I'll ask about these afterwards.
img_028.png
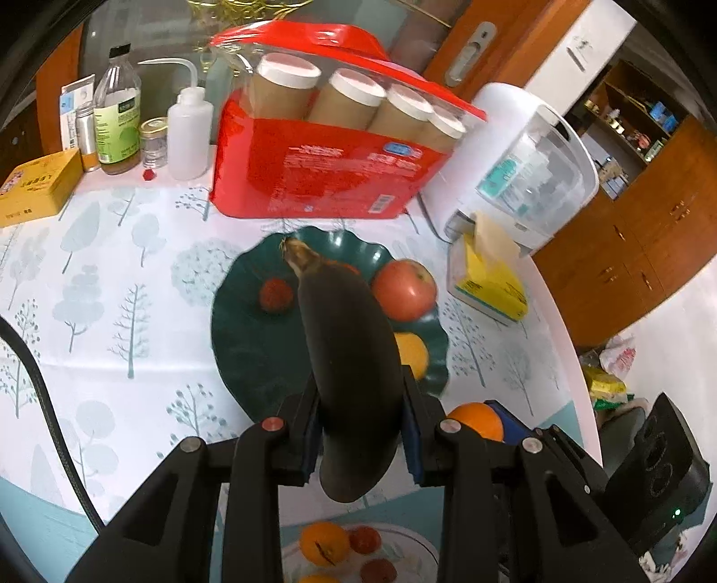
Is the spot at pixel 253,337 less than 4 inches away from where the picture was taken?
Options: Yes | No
No
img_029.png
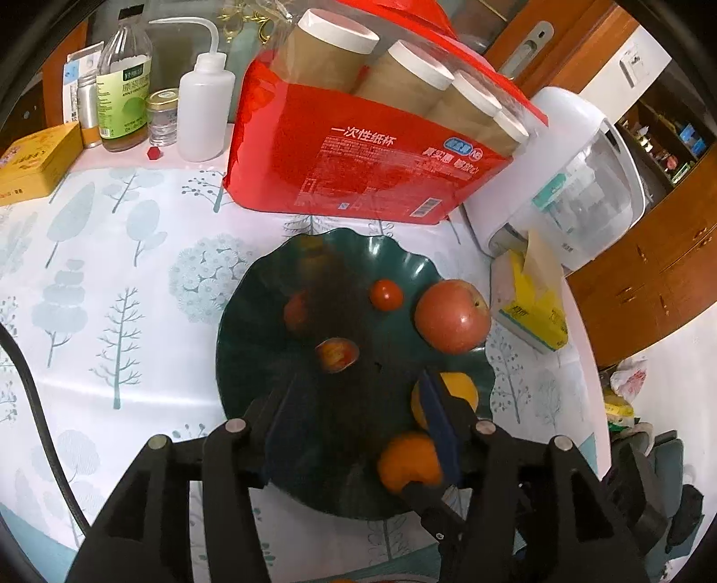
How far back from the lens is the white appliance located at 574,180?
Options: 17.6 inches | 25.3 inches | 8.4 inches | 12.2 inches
12.2 inches
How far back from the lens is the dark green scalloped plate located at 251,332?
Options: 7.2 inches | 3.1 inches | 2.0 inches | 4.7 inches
7.2 inches
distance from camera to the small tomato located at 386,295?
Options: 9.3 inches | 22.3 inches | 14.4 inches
9.3 inches
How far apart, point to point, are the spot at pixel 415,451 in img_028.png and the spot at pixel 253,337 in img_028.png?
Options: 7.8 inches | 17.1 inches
7.8 inches
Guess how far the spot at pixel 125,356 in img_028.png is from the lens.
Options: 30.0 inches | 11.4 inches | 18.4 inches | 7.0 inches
7.0 inches
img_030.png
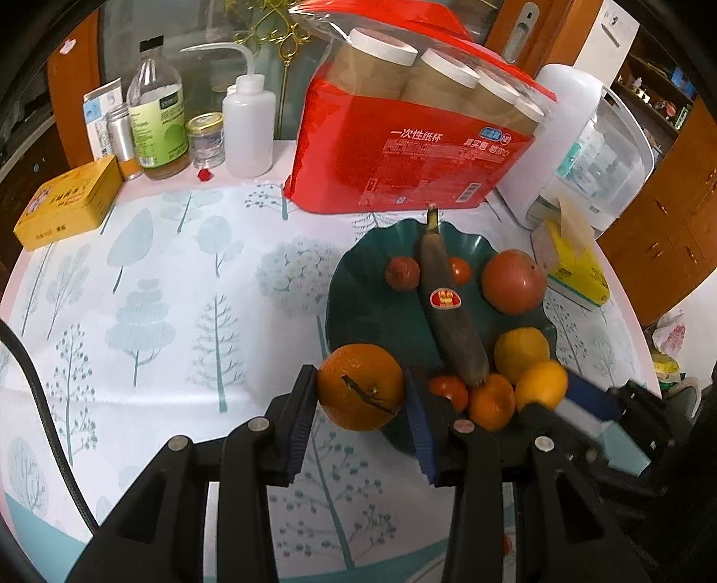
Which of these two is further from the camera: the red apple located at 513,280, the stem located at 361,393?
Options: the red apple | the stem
the red apple
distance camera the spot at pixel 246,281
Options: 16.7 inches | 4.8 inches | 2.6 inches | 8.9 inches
8.9 inches
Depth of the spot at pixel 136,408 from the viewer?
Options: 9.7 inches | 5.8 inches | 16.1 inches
5.8 inches
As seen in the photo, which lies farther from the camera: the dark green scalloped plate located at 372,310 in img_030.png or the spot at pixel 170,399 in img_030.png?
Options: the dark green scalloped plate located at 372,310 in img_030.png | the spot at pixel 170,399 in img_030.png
the dark green scalloped plate located at 372,310 in img_030.png
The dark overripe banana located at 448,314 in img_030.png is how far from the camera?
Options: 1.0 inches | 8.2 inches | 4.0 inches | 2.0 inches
8.2 inches
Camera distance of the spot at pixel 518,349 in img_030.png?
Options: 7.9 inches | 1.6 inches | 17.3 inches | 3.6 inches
7.9 inches
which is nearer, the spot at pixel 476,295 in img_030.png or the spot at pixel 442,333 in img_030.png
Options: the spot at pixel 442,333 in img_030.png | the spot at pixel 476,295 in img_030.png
the spot at pixel 442,333 in img_030.png
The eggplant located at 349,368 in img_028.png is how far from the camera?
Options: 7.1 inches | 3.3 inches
3.3 inches
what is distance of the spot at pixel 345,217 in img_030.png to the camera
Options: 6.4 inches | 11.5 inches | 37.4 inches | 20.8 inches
11.5 inches
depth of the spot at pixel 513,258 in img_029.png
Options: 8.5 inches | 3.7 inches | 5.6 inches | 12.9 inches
12.9 inches
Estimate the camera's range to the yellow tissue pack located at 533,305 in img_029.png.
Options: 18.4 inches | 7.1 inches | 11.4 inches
11.4 inches
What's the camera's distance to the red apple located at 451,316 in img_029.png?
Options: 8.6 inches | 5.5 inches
8.6 inches
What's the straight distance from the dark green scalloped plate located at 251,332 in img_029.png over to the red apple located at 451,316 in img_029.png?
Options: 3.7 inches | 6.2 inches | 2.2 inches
6.2 inches
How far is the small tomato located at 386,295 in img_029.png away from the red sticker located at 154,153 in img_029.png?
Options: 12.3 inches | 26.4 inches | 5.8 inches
12.3 inches
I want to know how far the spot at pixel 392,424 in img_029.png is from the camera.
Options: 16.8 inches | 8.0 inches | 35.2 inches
8.0 inches
